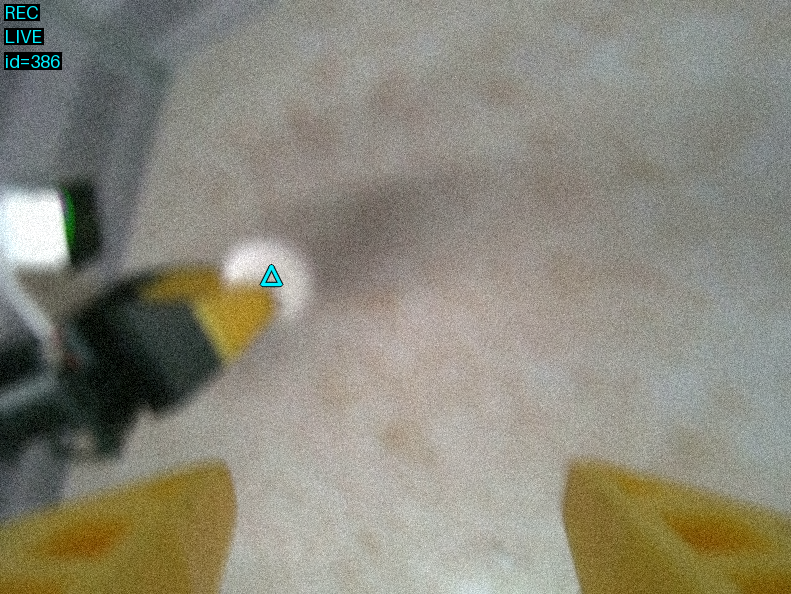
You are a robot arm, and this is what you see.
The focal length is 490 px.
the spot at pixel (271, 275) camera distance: 25 cm
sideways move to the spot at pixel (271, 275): left by 6 cm
